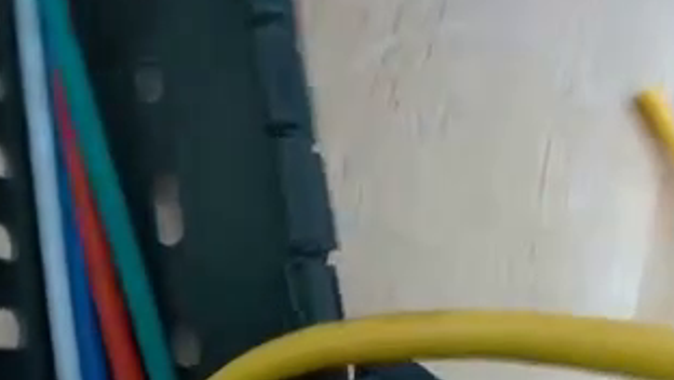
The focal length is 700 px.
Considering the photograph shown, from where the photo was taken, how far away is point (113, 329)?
118mm

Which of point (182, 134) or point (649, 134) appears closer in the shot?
point (182, 134)

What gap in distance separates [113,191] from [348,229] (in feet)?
0.162

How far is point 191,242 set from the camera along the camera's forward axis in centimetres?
12.7

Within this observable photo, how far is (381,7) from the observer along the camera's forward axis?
0.539 feet

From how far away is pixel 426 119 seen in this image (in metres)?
0.159

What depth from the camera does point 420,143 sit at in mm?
157

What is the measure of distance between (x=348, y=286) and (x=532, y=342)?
0.073 meters

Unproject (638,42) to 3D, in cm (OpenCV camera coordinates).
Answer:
(7.2, -3.5, 18.0)

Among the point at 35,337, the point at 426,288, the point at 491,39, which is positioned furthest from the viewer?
the point at 491,39

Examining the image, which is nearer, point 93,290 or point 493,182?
point 93,290

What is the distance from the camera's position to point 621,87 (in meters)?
0.176

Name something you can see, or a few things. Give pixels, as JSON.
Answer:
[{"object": "cables", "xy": [78, 251]}]

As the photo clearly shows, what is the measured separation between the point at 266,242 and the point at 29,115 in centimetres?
5.1

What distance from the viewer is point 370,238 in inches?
5.83

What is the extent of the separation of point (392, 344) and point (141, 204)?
0.068 m

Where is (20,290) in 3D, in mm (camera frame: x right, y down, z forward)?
(-57, 18, 119)

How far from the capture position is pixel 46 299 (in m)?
0.121
